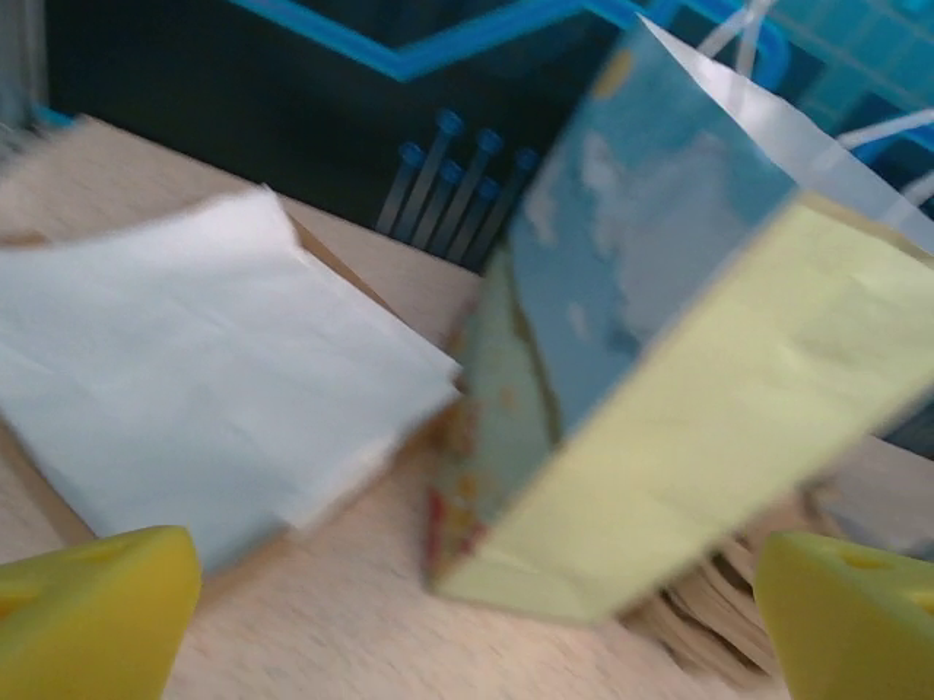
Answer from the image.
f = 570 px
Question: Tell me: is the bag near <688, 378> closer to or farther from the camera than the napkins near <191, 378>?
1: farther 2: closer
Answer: 2

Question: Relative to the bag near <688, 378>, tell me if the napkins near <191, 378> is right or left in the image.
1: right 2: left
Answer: 2

